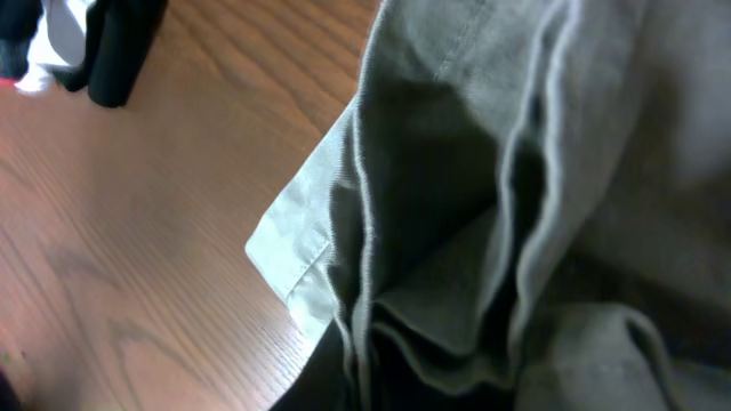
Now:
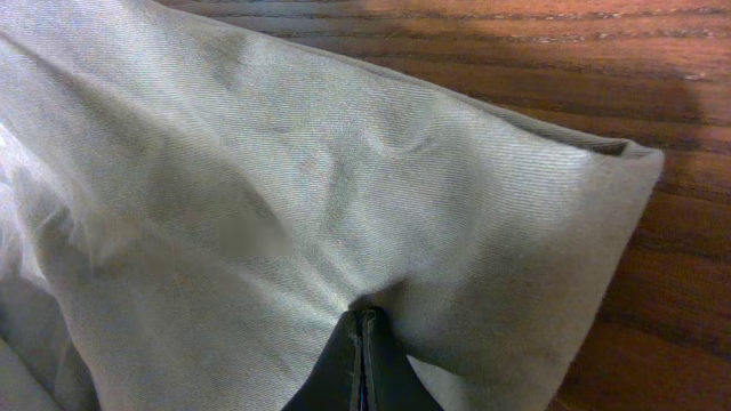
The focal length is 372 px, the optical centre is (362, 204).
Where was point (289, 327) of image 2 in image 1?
out of view
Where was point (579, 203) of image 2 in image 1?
out of view
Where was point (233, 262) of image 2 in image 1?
out of view
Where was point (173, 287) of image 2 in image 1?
out of view
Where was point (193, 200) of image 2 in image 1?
out of view
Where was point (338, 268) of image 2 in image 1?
out of view
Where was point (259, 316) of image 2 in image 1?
out of view
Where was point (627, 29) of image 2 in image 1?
out of view
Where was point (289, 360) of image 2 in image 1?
out of view
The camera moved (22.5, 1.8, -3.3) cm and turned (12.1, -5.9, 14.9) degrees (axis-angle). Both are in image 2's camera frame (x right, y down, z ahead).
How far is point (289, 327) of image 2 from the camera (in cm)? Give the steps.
In image 1: out of view, so can't triangulate
Depth: about 11.0 cm
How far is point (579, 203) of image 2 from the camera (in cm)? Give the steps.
In image 1: out of view, so can't triangulate
Depth: about 7.5 cm
